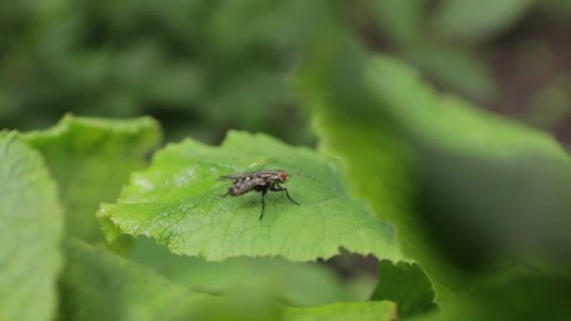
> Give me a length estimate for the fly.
1.2 centimetres
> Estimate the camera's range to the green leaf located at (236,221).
17.8 centimetres
